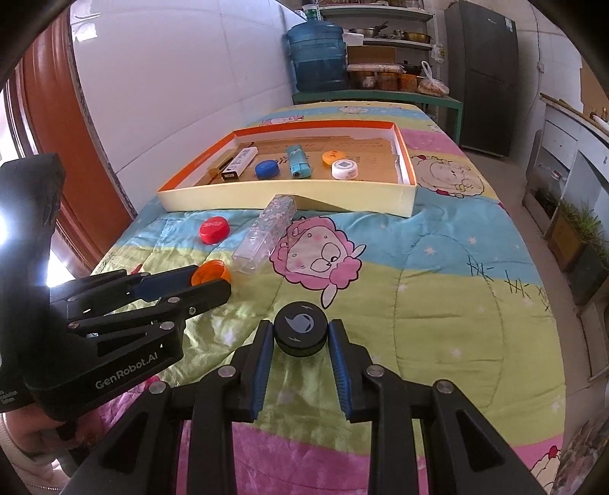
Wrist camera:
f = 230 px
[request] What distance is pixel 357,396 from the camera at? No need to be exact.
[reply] 7 centimeters
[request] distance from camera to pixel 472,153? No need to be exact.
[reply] 148 centimeters
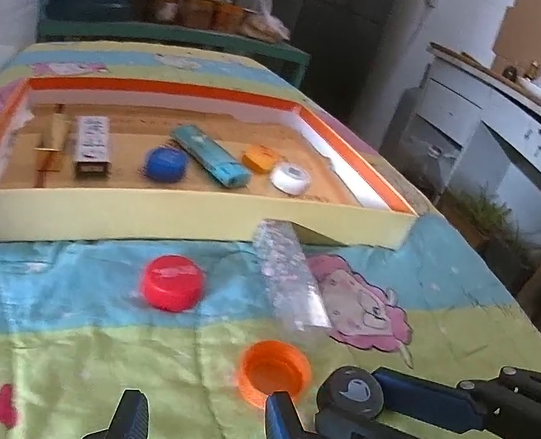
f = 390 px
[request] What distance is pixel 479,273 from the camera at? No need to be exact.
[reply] 33 centimeters
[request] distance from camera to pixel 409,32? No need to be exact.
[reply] 218 centimeters
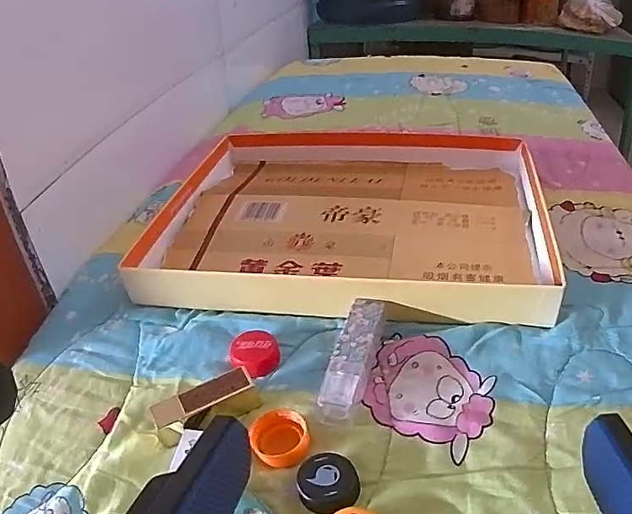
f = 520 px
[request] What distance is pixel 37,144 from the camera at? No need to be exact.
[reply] 36 centimeters
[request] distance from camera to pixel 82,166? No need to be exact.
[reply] 42 centimeters
